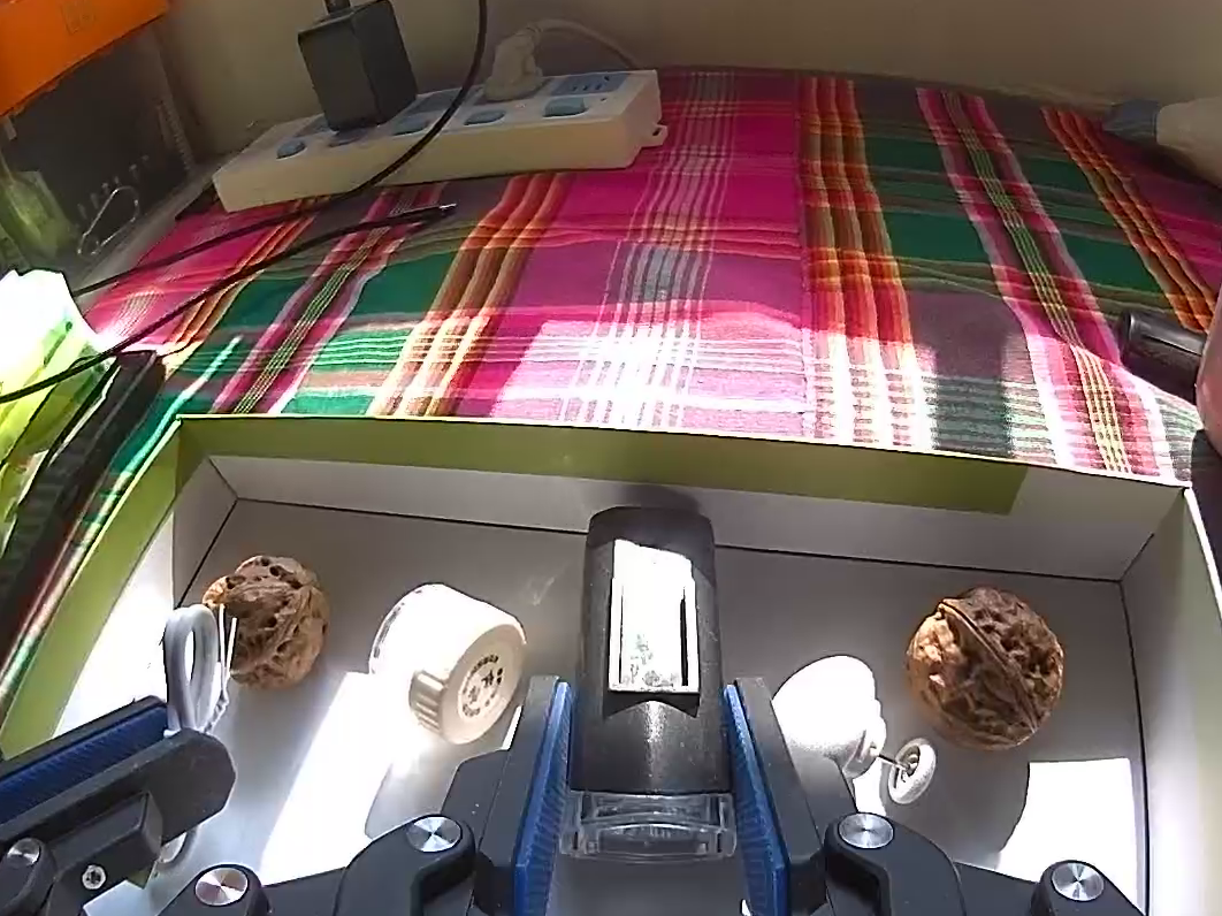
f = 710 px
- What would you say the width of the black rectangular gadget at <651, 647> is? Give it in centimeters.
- Looks like 2.4 centimeters.
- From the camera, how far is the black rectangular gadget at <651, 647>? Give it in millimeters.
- Maybe 119 millimeters.
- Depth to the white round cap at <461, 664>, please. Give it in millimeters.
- Estimated at 120 millimeters.
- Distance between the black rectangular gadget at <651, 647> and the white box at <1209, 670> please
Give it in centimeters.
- Roughly 10.3 centimeters in a straight line.
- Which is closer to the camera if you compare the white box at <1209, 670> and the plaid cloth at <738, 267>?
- The white box is closer to the camera.
